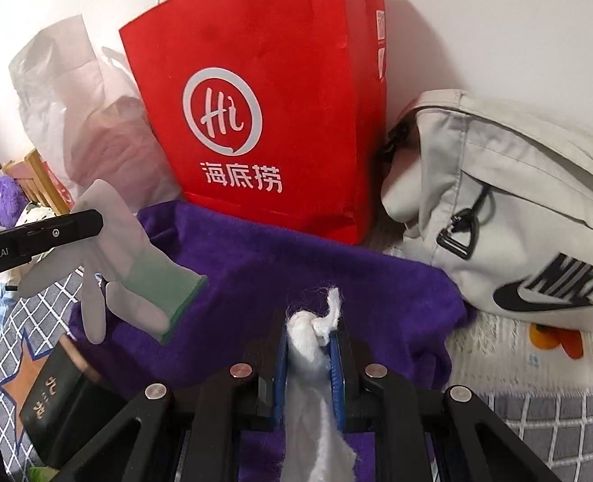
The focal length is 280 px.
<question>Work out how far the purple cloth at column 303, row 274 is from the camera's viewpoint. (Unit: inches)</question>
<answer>It's about 10.6 inches away.</answer>
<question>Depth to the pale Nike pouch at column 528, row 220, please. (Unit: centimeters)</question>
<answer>14.7 centimeters.</answer>
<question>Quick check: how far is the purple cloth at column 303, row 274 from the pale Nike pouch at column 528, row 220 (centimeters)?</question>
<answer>About 20.7 centimeters, straight-line.</answer>
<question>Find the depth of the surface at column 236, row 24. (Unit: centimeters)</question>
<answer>Maybe 14.9 centimeters.</answer>
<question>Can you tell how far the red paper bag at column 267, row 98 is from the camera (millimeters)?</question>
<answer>About 186 millimeters.</answer>
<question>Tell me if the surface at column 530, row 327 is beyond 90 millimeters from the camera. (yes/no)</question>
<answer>Yes</answer>
